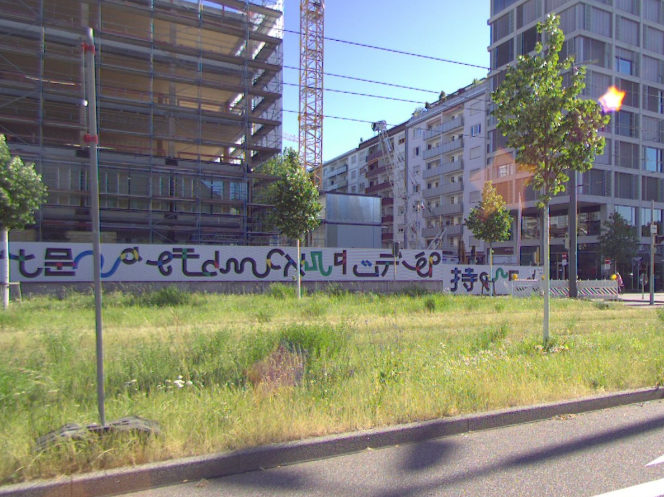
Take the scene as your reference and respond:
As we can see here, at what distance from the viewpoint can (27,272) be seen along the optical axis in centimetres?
3153

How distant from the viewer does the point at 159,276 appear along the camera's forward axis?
32998mm

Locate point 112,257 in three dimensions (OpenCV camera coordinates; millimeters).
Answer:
(-11860, 508, 32528)

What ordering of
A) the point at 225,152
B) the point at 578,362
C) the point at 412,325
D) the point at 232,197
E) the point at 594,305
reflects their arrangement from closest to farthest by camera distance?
1. the point at 578,362
2. the point at 412,325
3. the point at 594,305
4. the point at 232,197
5. the point at 225,152

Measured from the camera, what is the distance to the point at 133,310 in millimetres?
17034

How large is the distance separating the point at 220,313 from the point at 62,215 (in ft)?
89.9

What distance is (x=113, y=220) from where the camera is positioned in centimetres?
4006

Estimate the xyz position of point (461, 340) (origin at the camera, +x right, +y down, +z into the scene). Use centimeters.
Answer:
(230, 158, 951)

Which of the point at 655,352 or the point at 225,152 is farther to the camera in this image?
the point at 225,152

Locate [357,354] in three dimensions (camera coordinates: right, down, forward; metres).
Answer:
(0.41, 1.57, 8.44)

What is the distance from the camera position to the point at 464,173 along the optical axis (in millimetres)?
75146

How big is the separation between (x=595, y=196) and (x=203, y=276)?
125 feet

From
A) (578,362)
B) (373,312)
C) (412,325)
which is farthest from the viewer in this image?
(373,312)

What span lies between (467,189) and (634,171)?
24.4m

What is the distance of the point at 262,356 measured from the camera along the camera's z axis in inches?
329

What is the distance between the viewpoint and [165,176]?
136 feet

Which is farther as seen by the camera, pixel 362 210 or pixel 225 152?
pixel 362 210

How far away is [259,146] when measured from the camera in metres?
42.8

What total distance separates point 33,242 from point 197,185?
1141cm

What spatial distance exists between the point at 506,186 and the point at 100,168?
40.2 m

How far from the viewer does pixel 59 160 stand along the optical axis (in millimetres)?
38950

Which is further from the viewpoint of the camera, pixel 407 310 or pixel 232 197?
pixel 232 197

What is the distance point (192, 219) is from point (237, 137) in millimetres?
6659
